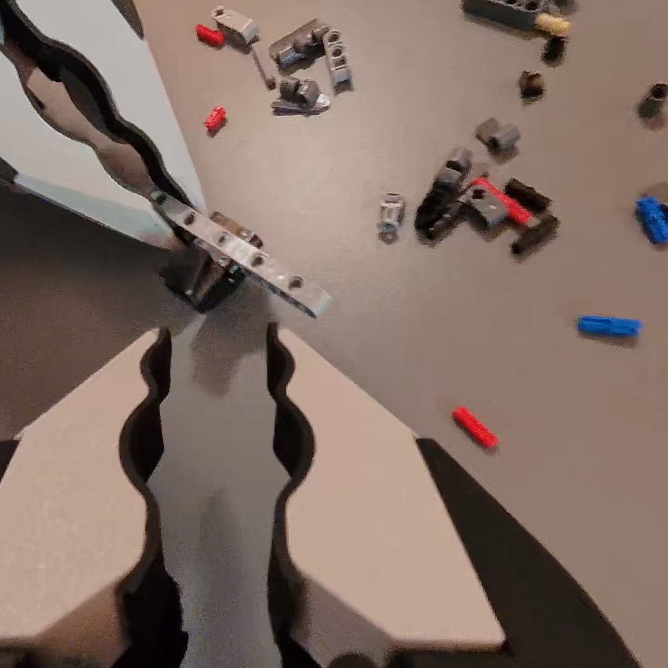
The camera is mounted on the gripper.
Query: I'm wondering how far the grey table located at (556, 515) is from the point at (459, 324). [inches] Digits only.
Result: 2.7
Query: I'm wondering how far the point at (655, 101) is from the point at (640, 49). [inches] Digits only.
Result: 1.2
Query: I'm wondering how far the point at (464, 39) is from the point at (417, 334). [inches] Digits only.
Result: 5.0
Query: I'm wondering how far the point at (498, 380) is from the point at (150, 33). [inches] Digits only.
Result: 9.1
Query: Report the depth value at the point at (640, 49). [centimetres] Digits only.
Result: 23.4
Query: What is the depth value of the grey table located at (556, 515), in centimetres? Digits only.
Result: 17.5
